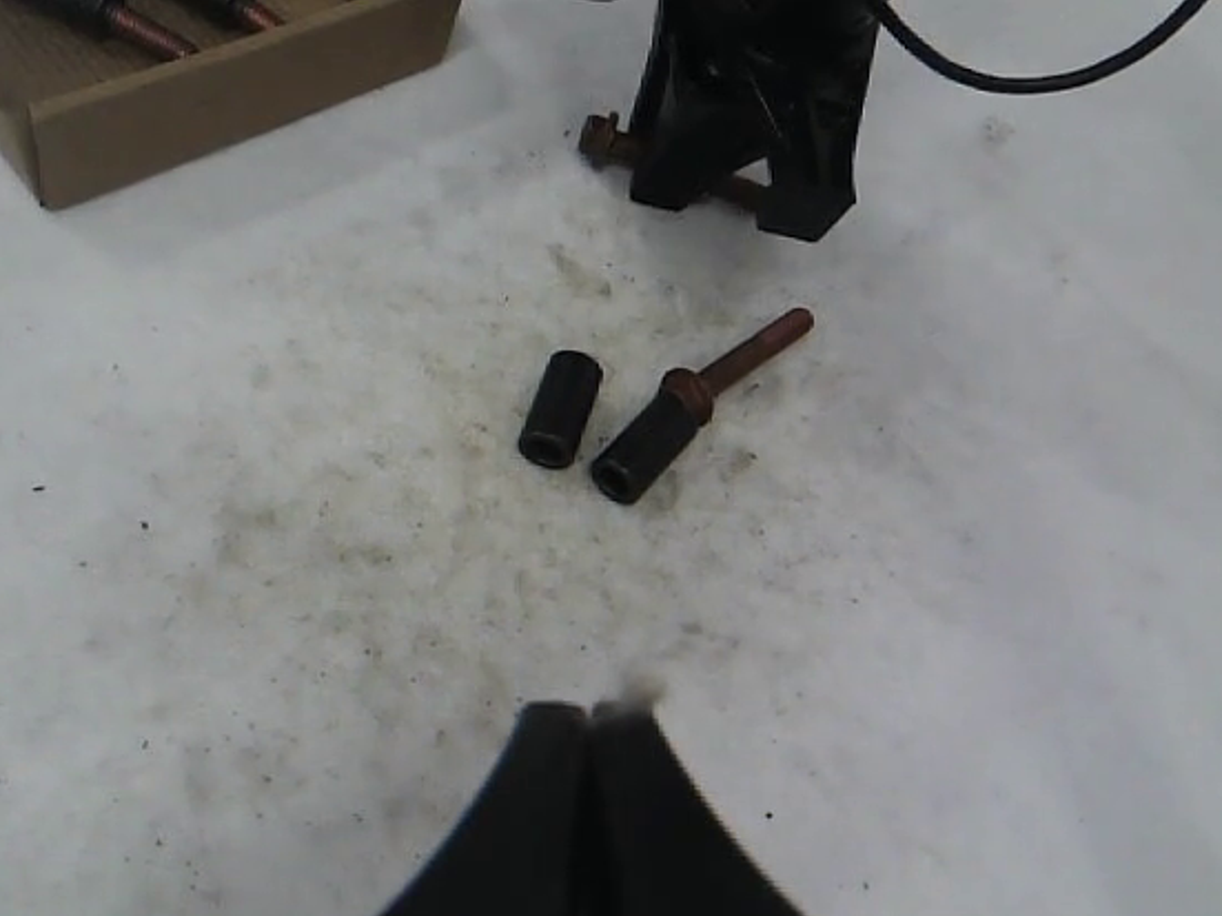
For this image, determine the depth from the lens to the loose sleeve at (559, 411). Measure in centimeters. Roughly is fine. 32 cm.
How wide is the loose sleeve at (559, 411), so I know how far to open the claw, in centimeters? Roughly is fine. 2 cm.
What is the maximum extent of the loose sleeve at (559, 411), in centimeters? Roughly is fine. 4 cm.
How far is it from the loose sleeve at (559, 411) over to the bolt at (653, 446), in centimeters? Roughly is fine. 3 cm.
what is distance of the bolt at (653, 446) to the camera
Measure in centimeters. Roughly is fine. 33 cm.
